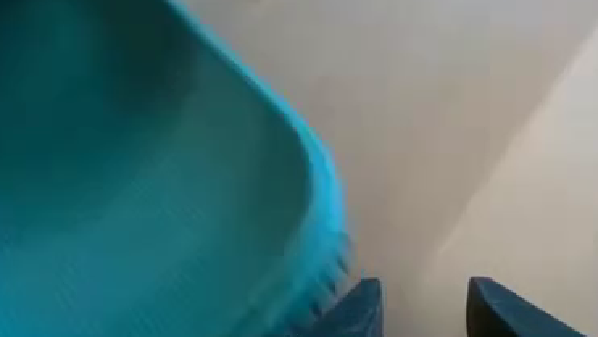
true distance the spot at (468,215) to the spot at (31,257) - 11.6 centimetres.
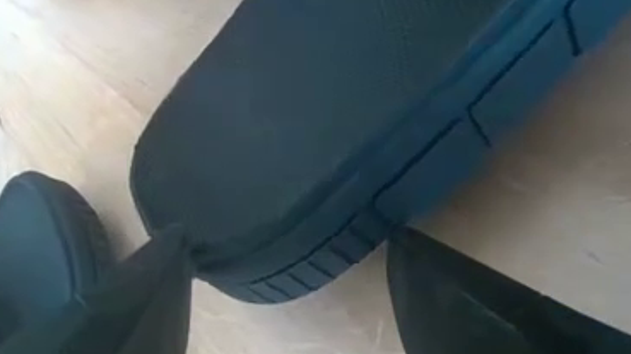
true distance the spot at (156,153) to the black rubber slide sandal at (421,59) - 7.3 centimetres.
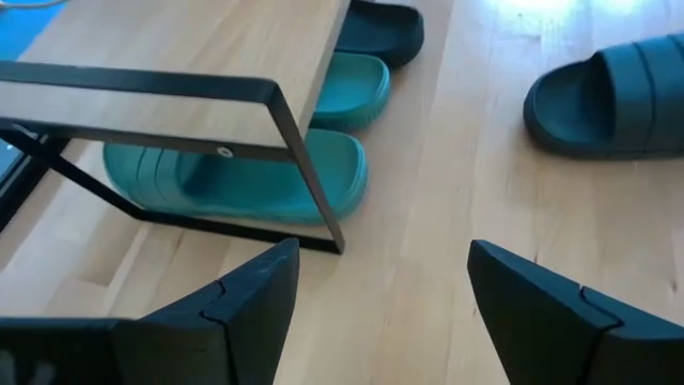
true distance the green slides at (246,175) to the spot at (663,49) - 35.2 centimetres.
